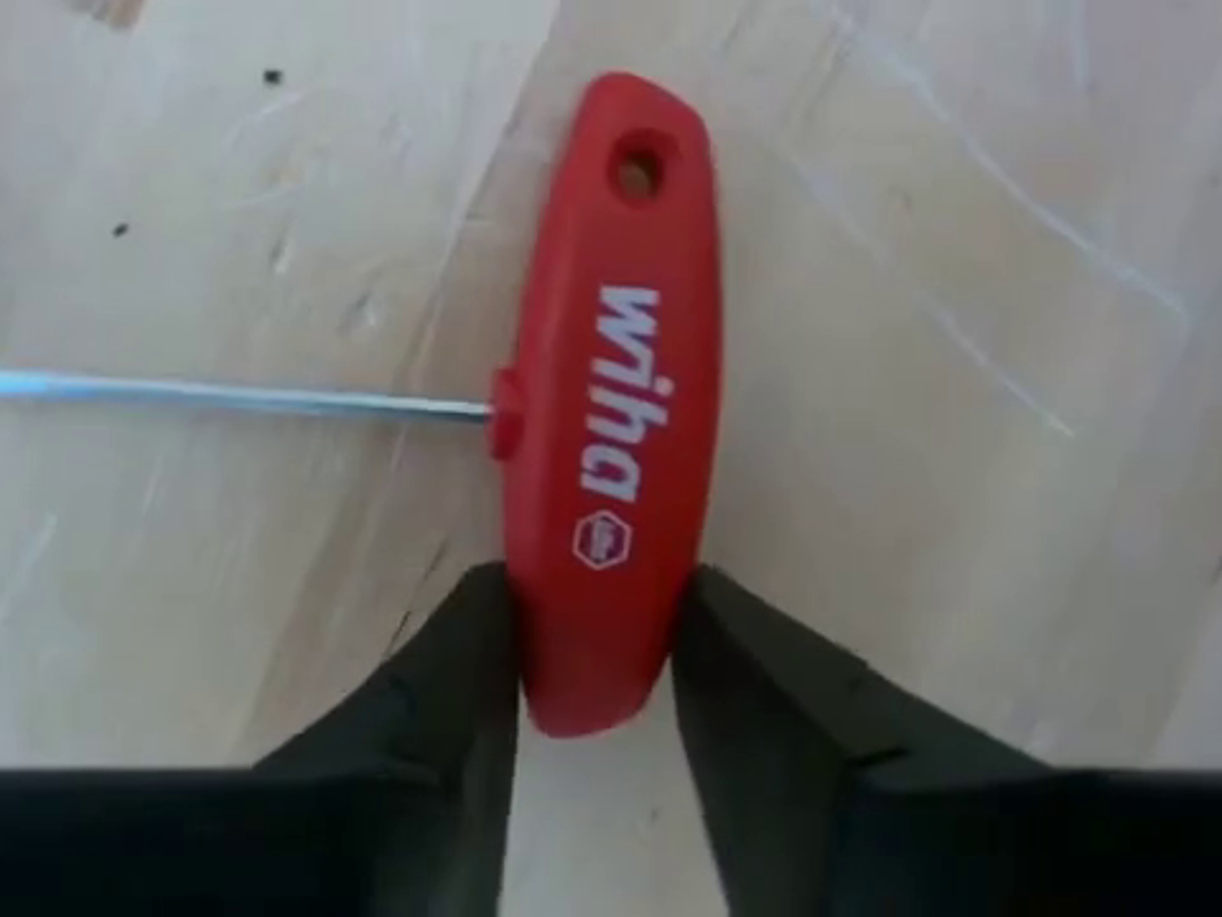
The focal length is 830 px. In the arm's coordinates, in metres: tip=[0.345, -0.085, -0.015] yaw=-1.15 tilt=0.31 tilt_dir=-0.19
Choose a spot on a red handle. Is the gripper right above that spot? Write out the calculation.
Red handle: pixel (607, 385)
Going straight down, the gripper lands at: (598, 601)
Error right in the image ~ -0.005 m
Error up in the image ~ 0.028 m
Image right, in the arm's axes = (cos(yaw), sin(yaw)) = (cos(-1.15), sin(-1.15)) = (0.408, -0.913)
Image up, in the arm's axes = (-sin(yaw), cos(yaw)) = (0.913, 0.408)
Move = error right * image right + error up * image up = -0.005 * (0.408, -0.913) + 0.028 * (0.913, 0.408) = (0.024, 0.016) m
New position = tip + move = (0.345, -0.085) + (0.024, 0.016) = (0.369, -0.069) m
Length of the move = sqrt(0.024**2 + 0.016**2) = 0.029 m
Lined up (within 0.02 m)? 0.029 >= 0.02, so no
